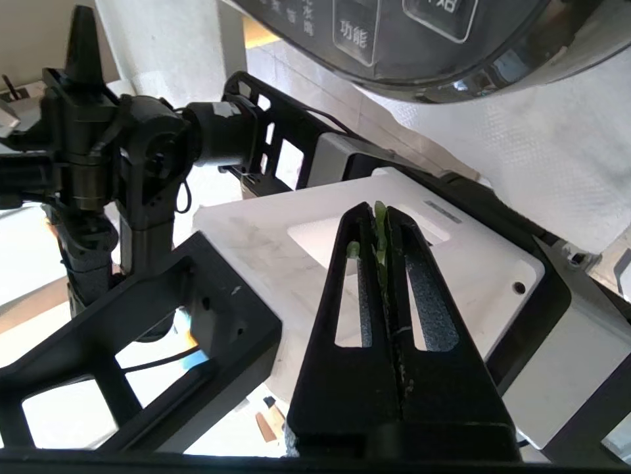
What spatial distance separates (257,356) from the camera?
216mm

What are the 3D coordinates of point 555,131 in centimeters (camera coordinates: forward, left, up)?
(28.3, -16.5, 7.2)

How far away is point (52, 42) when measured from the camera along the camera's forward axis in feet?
7.268

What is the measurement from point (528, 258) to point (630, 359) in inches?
3.92

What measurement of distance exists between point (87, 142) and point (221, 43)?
10.62 inches

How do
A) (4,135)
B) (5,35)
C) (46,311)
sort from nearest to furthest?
(4,135) < (5,35) < (46,311)

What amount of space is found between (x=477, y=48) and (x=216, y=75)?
2.085ft

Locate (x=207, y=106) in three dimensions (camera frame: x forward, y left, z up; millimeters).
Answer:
(530, 132, 160)

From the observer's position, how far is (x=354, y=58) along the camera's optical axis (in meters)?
0.134

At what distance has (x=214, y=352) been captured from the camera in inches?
9.64

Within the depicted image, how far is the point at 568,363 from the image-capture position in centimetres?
32.3

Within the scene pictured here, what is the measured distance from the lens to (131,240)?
0.545 m

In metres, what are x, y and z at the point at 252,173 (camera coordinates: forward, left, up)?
(0.590, 0.086, 0.087)

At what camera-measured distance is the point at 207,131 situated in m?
0.522

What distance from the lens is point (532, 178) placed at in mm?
312

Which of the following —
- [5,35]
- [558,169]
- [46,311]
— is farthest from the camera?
[46,311]

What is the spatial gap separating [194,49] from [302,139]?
1.019 feet

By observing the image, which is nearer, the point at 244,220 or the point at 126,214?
the point at 244,220

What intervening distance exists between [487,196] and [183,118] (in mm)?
358

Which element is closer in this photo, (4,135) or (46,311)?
(4,135)

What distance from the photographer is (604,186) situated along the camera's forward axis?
0.274 metres

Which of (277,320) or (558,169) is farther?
(558,169)
